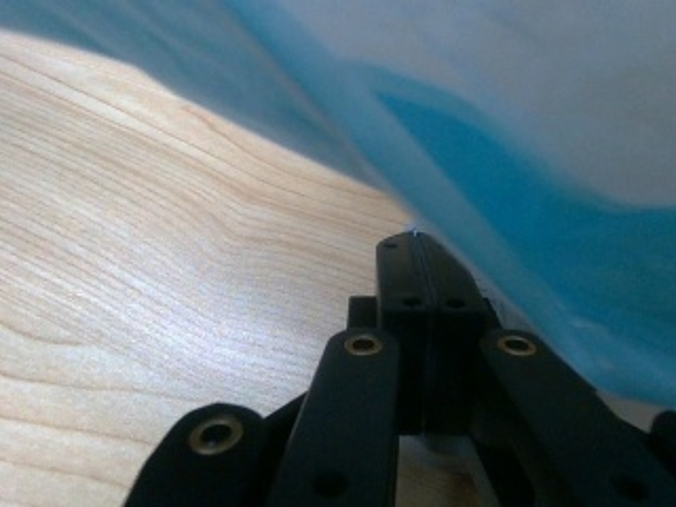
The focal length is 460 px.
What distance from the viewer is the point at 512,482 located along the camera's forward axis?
0.065 metres

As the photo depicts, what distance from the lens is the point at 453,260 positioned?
9.8 cm

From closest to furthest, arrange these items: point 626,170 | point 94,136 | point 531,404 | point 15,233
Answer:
point 531,404 → point 626,170 → point 15,233 → point 94,136

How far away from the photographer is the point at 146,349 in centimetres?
11.6

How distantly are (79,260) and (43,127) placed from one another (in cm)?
6.2

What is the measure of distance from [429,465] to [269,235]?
0.082 m

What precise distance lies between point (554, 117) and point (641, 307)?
0.166 ft

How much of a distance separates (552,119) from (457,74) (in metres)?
0.025

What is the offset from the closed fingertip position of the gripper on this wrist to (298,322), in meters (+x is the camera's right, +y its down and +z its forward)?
(-0.026, 0.010, 0.014)

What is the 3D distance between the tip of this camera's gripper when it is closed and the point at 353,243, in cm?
3.7

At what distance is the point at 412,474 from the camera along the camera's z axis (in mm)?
87

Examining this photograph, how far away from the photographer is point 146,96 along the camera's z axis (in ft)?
0.589

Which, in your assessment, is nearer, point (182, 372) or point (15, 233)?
point (182, 372)

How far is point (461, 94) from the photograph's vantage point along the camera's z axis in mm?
111

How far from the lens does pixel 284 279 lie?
134 mm

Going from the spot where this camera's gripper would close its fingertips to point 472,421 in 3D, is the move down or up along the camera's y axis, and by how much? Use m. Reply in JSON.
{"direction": "down", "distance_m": 0.020}

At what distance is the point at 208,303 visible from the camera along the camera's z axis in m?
0.126

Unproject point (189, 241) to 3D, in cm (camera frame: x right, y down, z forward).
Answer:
(-4.4, -0.3, 13.9)

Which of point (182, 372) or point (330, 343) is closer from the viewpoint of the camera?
point (330, 343)

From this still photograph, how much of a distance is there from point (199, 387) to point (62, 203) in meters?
0.075

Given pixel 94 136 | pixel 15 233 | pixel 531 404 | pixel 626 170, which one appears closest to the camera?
pixel 531 404

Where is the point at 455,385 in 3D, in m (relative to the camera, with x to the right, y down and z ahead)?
(0.021, 0.023, 0.080)

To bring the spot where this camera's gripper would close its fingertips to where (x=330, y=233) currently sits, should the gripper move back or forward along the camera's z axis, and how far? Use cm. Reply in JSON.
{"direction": "forward", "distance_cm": 3.5}

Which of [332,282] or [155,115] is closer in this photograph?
[332,282]

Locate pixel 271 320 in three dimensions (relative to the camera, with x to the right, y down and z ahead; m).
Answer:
(-0.018, 0.018, 0.125)

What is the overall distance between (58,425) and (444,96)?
11.7cm

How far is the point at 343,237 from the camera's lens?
146 millimetres
